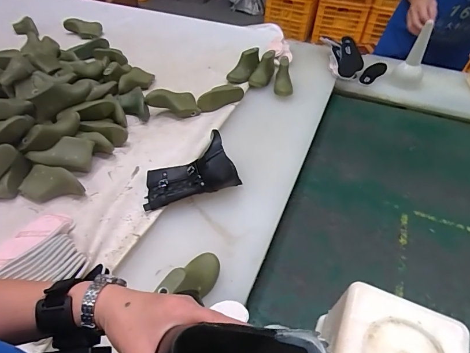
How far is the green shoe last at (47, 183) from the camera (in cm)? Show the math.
Opposite edges: (19, 192), (80, 182)
Actual span ≈ 13.5 cm
Apparent span = √((80 - 19)² + (192 - 182)²) = 62 px
Focal length ≈ 340 px
Distance from the camera = focal length × actual span / apparent span = 340 × 13.5 / 62 = 74.0 cm
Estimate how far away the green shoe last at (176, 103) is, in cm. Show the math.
Opposite edges: (145, 101), (199, 108)
Actual span ≈ 15.3 cm
Apparent span = √((199 - 145)² + (108 - 101)²) = 54 px
Distance from the camera = focal length × actual span / apparent span = 340 × 15.3 / 54 = 96.3 cm
